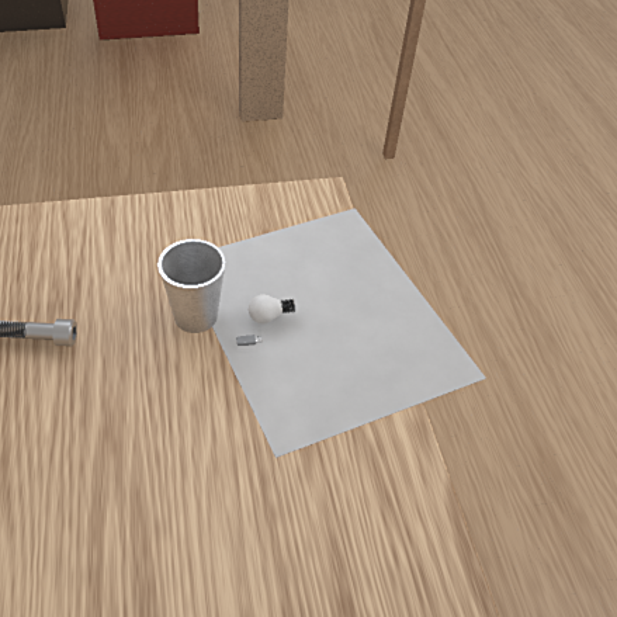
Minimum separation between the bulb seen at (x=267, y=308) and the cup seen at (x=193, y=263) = 1.4 inches
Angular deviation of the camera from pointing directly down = 40 deg
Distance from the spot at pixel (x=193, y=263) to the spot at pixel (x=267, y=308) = 4.0 inches
